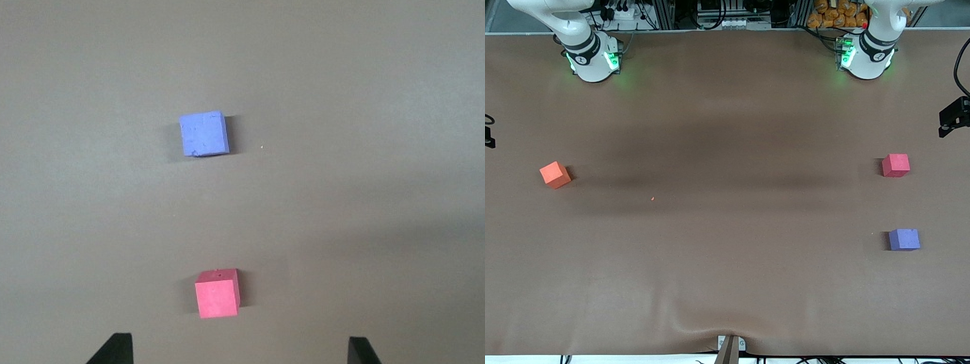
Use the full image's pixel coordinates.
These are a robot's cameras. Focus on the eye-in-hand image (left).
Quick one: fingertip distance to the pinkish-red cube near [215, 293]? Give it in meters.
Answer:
I'd put it at 0.411 m.
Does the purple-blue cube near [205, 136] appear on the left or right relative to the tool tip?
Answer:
left
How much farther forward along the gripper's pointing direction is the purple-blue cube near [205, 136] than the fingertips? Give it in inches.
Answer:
Estimated 14.9 in.
